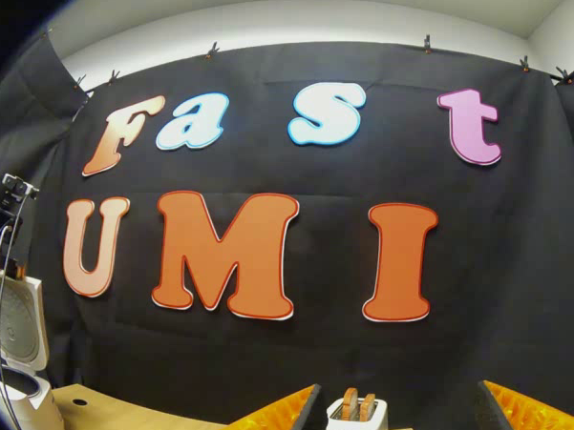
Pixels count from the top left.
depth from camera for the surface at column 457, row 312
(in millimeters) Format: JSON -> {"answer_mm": 604}
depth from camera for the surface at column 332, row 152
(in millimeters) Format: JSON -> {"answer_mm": 759}
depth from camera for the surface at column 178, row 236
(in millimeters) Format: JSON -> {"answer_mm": 755}
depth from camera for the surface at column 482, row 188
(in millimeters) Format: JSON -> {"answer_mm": 663}
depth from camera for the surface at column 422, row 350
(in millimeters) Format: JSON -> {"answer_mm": 606}
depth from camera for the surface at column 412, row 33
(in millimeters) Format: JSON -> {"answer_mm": 1064}
